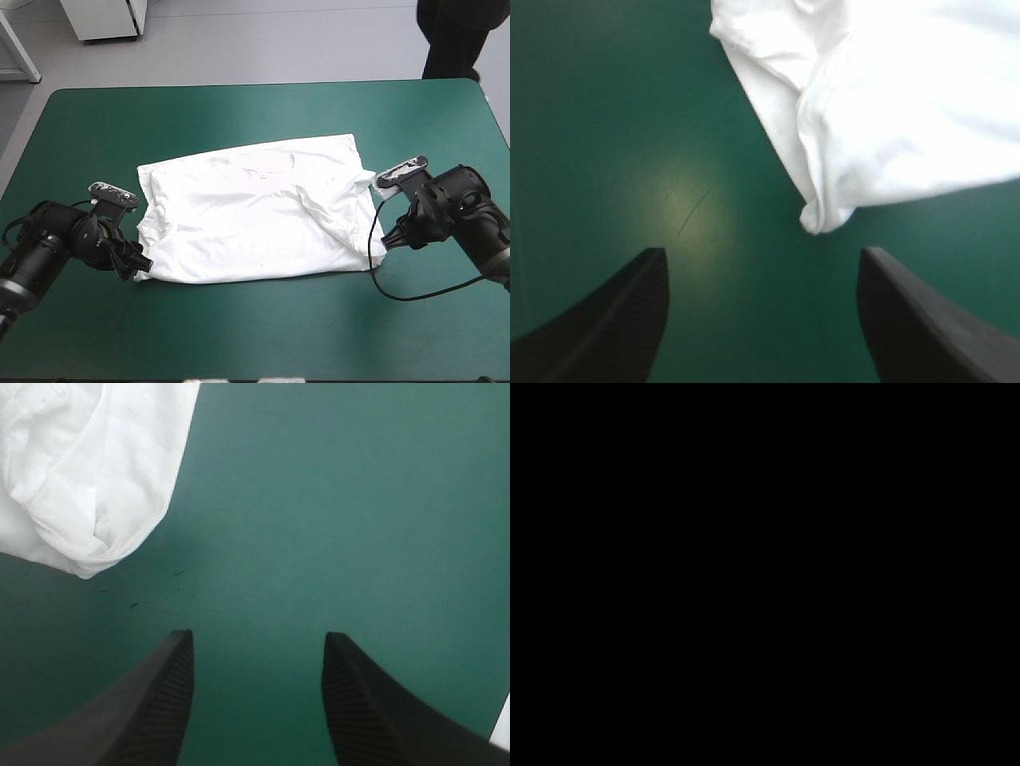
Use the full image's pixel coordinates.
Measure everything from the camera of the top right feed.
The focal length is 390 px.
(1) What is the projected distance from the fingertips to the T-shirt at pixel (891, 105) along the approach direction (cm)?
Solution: 8.6 cm
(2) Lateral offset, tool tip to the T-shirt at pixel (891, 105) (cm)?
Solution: Right: 6.1 cm
